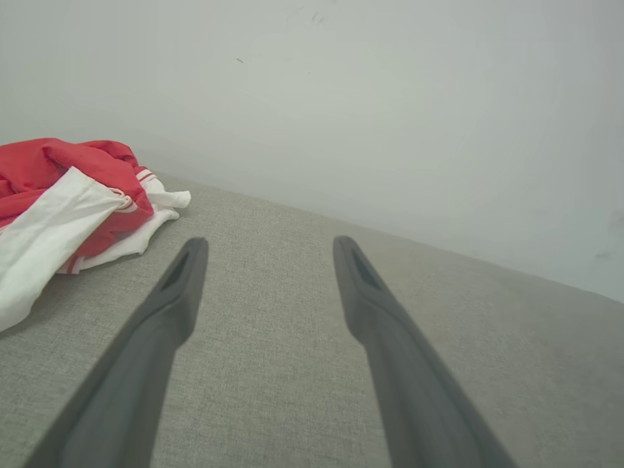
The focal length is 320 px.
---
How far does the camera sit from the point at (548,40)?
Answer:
52.5 centimeters
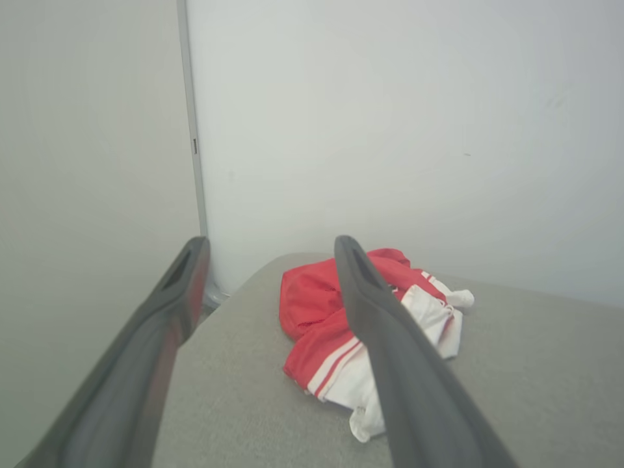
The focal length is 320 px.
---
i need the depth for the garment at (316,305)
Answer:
36.5 centimeters
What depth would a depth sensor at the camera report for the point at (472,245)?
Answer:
65.6 centimeters
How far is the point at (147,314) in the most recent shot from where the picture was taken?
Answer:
7.3 centimeters
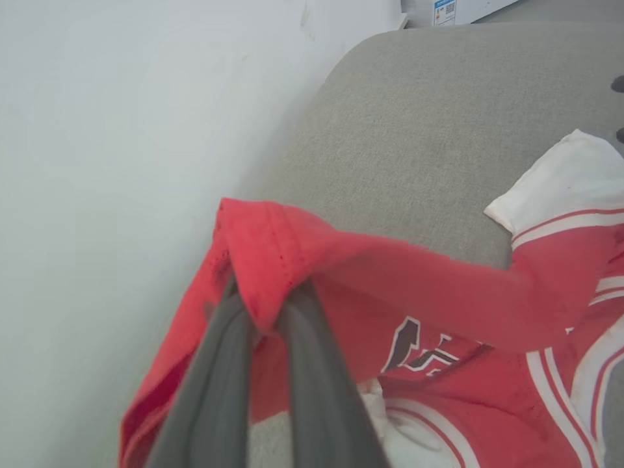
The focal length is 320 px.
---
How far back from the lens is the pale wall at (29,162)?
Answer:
33.0 centimeters
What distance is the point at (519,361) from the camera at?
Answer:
23.6 centimeters
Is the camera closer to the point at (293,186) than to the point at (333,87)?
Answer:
yes
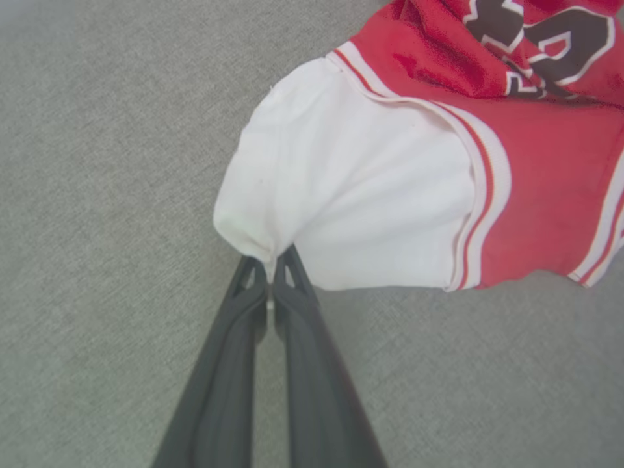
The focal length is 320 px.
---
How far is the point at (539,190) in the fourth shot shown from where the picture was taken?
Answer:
16.4 centimeters
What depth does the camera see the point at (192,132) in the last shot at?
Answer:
18.0 centimeters
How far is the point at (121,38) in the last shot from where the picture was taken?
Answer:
19.3 centimeters
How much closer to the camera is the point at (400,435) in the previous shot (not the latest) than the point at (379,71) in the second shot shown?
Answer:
37.7 centimeters
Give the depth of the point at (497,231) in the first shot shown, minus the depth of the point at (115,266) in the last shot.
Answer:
55.1 centimeters
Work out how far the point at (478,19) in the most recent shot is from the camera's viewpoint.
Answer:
16.6 centimeters
